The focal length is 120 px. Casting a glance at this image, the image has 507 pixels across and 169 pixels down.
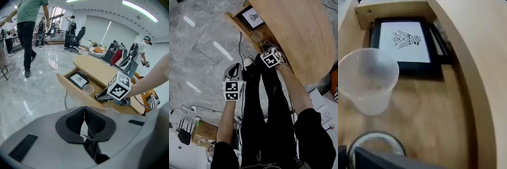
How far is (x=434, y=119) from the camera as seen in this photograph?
0.17 m

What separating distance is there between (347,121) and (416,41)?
0.18 metres

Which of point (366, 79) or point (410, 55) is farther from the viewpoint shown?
point (410, 55)

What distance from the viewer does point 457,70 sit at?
227 mm

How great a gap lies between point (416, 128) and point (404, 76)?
8.3cm

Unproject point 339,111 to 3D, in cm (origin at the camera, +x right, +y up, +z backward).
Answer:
(-9.6, -3.4, -11.2)

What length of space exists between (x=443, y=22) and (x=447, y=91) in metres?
0.10

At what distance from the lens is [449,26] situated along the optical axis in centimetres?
12.7

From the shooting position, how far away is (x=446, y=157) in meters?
0.15

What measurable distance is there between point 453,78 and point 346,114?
18.0cm

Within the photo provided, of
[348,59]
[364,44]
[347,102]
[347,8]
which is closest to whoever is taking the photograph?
[348,59]

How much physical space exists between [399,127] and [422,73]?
0.277 ft

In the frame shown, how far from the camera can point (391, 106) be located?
0.16m

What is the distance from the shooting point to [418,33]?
23.2cm

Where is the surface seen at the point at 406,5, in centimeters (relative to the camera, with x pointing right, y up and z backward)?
(-1.7, 16.5, -23.0)

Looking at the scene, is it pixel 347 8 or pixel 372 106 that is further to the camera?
pixel 347 8

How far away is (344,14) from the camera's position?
0.15m

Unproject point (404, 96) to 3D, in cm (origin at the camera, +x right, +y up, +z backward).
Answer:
(-2.6, -1.7, -17.7)

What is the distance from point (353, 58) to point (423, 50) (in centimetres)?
12.3

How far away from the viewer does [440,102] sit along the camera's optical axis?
187 mm

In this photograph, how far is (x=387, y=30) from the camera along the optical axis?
22.1cm

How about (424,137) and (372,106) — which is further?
(424,137)

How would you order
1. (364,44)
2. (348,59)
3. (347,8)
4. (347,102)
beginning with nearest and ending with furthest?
(348,59), (347,102), (347,8), (364,44)
